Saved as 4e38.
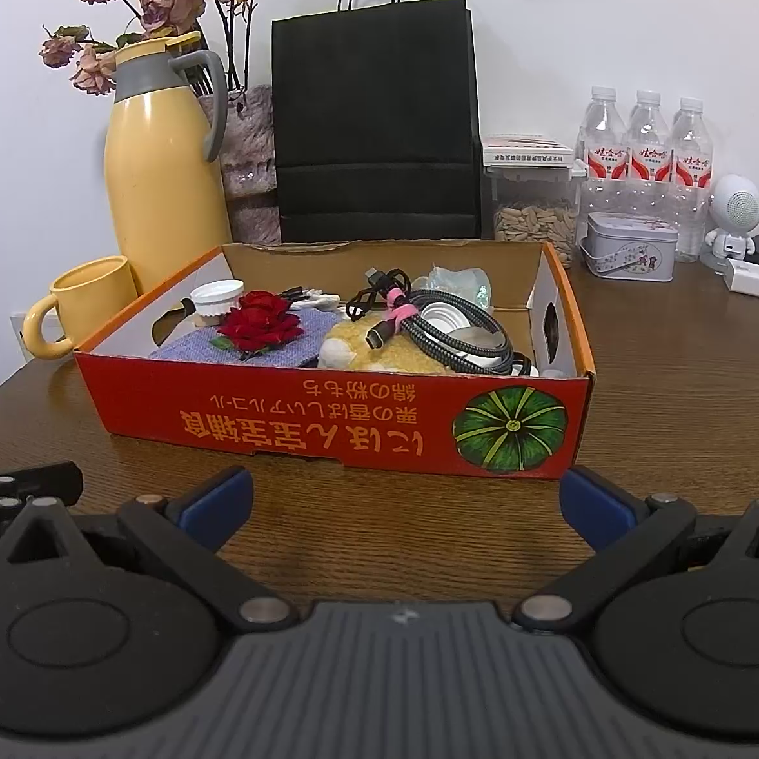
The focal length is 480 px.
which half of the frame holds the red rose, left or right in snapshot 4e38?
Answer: left
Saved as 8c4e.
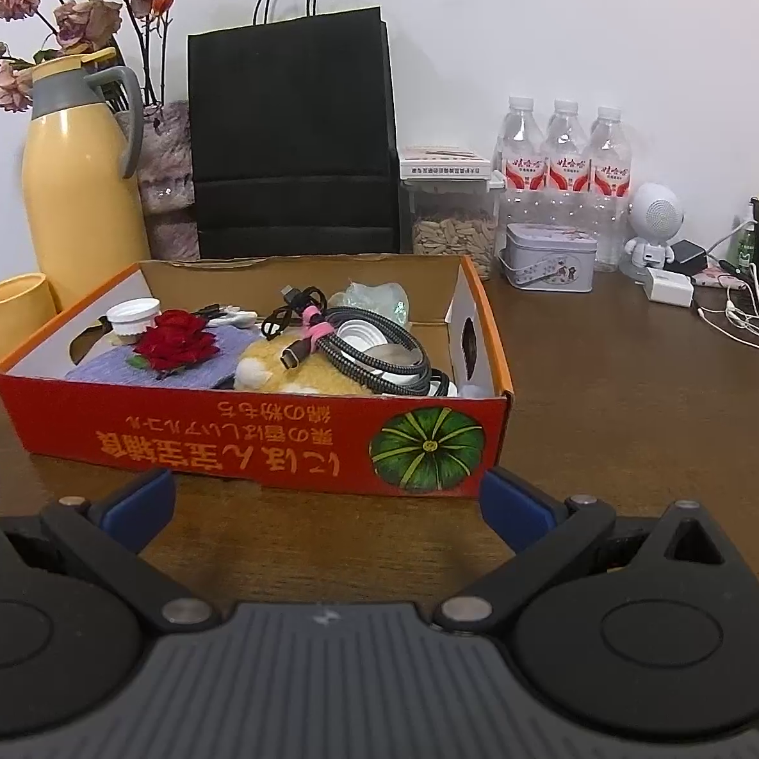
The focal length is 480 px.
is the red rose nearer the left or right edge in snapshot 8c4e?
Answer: left
